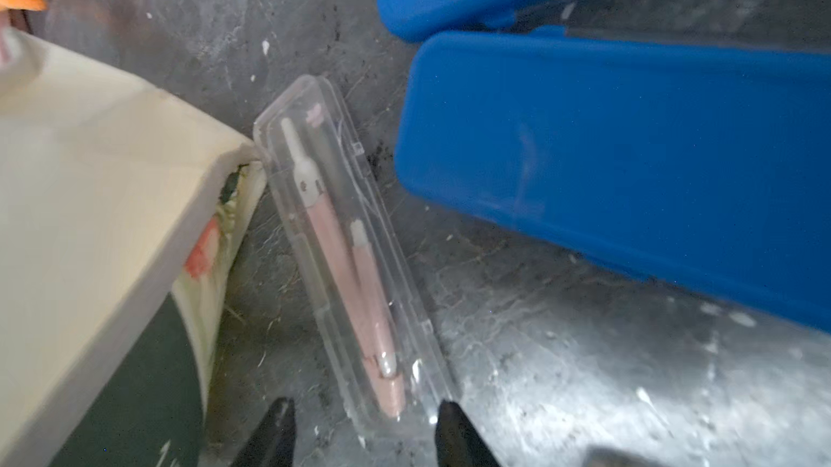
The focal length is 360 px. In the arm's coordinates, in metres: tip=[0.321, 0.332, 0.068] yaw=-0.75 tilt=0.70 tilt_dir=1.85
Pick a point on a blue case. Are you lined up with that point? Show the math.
Blue case: at (715, 169)
Spot straight below the gripper: (458, 337)
Gap right in the image: about 0.064 m
Gap up in the image: about 0.060 m
Image right, in the arm's axes = (cos(yaw), sin(yaw)) = (cos(-0.75), sin(-0.75)) = (0.732, -0.682)
Image up, in the arm's axes = (-sin(yaw), cos(yaw)) = (0.682, 0.732)
Move = gap right * image right + gap up * image up = 0.064 * (0.732, -0.682) + 0.060 * (0.682, 0.732) = (0.088, 0.000) m
New position = tip + move = (0.321, 0.332) + (0.088, 0.000) = (0.409, 0.332) m
Distance to move = sqrt(0.088^2 + 0.000^2) = 0.088 m
Lined up (within 0.02 m)? 0.088 >= 0.02, so no
